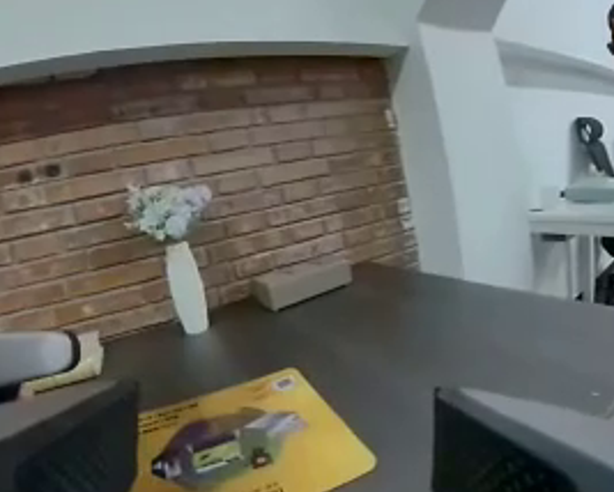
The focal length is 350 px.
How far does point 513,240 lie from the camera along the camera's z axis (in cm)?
119.7

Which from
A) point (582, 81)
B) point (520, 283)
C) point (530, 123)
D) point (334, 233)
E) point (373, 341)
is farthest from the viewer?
point (582, 81)

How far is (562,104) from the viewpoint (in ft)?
5.848

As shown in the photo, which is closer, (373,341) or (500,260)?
(373,341)

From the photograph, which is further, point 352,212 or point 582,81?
point 582,81

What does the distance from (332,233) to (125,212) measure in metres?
0.606

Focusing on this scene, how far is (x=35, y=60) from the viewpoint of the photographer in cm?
54.9

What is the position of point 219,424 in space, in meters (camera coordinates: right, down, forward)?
(-0.116, 0.245, 0.437)

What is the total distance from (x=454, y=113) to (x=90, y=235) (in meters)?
1.121

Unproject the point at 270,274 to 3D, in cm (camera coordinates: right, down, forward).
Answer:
(-9.7, 7.7, 91.5)

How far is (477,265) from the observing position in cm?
110.7

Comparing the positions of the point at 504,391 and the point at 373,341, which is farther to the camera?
the point at 373,341

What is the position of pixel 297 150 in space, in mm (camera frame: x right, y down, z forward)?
(-25, -285, 1004)

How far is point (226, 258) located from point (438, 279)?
0.554 metres

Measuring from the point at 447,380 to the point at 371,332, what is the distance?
0.203 meters

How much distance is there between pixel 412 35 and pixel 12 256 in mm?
1307

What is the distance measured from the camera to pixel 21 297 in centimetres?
69.2

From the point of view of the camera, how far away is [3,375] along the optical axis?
129 millimetres

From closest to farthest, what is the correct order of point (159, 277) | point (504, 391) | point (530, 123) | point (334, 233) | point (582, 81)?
1. point (504, 391)
2. point (159, 277)
3. point (334, 233)
4. point (530, 123)
5. point (582, 81)

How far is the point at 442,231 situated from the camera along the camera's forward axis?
44.18 inches

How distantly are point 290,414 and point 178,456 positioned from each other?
0.504 ft

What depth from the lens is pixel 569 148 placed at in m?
1.812

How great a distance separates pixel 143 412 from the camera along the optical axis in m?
0.476
